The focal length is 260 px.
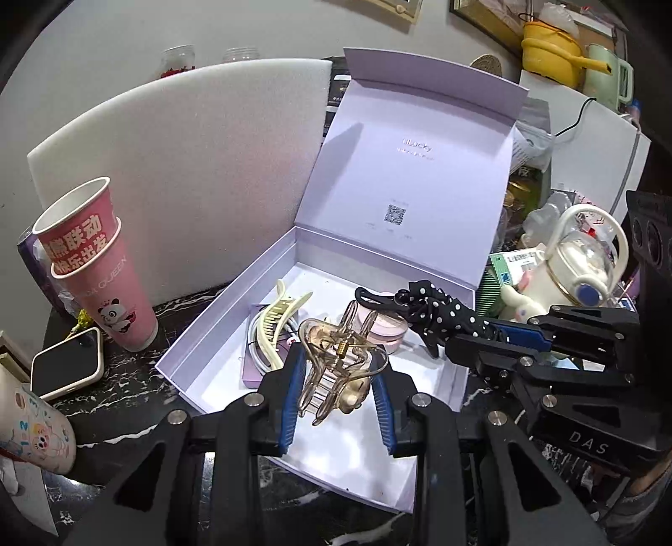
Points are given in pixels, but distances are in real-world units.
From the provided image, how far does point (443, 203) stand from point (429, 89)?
0.156 m

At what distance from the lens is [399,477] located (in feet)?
0.546

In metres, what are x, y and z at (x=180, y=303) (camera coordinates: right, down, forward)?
(-0.191, 0.024, 0.278)

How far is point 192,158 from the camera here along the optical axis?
0.195 m

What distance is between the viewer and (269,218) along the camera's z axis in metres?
0.287

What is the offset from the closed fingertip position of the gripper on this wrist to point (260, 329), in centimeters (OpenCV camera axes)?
(-6.0, 0.2, 7.0)

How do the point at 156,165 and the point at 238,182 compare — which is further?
the point at 238,182

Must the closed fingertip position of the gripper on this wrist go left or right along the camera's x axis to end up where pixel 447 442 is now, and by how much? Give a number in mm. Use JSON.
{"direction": "right", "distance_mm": 32}

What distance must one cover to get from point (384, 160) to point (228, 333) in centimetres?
25.3

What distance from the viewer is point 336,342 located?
119mm

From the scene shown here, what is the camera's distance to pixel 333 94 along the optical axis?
29.6 centimetres

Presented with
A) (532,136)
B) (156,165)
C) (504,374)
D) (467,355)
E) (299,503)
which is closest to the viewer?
(504,374)

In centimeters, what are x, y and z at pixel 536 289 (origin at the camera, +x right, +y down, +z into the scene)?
(19.8, 0.5, 19.5)

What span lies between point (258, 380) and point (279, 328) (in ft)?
0.167

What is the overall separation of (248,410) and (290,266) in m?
0.261

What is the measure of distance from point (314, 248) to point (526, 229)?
32.5 cm

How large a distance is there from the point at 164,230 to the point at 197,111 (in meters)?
0.126

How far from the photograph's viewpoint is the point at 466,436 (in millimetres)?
62

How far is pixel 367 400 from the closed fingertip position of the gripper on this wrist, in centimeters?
11.4

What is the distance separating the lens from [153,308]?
0.879ft

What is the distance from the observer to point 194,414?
0.622 ft

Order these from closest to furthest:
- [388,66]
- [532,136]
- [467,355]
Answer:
[467,355] → [388,66] → [532,136]

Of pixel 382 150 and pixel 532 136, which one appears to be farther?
pixel 532 136

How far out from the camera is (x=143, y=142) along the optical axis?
15.6 centimetres

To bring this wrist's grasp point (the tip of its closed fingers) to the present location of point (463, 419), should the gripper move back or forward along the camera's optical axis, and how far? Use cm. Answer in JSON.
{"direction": "back", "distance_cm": 6.1}

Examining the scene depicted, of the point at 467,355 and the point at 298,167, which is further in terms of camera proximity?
the point at 298,167

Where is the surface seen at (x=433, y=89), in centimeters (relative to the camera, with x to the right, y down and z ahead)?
(12.2, -24.1, 23.4)
